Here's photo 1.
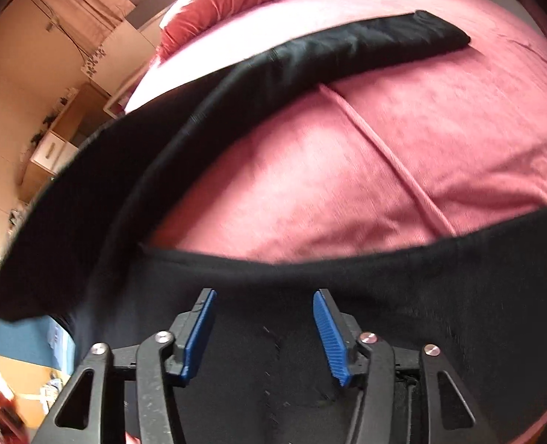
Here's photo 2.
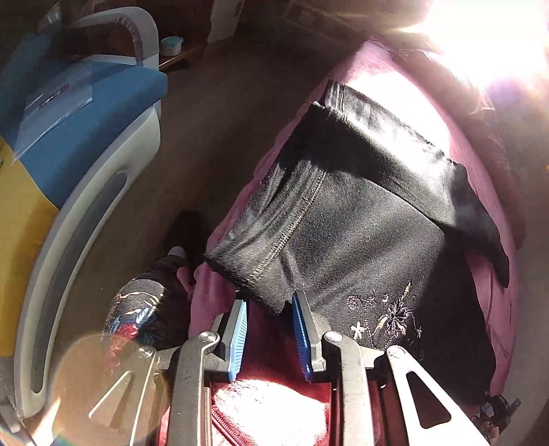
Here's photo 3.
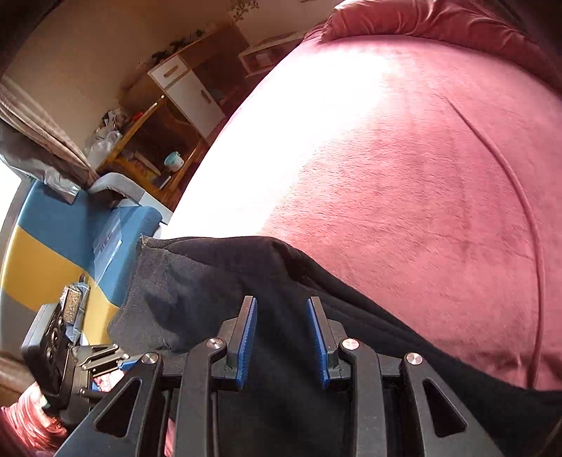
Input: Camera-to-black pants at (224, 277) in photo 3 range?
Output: It's roughly 214 millimetres from the lens.
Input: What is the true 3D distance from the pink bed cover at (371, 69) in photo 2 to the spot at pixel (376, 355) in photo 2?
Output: My estimate is 551 millimetres.
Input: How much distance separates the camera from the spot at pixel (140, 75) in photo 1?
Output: The camera is 1191 millimetres from the spot at pixel (140, 75) in photo 1.
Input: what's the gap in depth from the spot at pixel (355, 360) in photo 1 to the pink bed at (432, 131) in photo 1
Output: My estimate is 120 millimetres.
